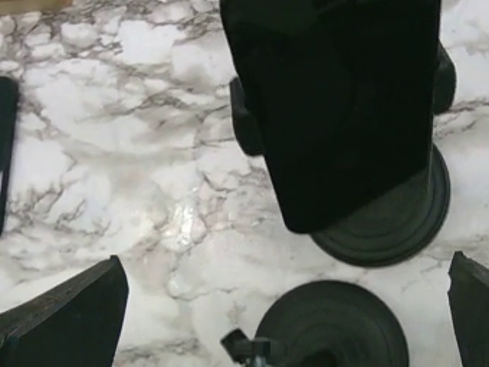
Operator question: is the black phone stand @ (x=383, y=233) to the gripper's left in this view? no
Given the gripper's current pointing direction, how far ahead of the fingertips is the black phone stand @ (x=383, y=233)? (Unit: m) 0.158 metres
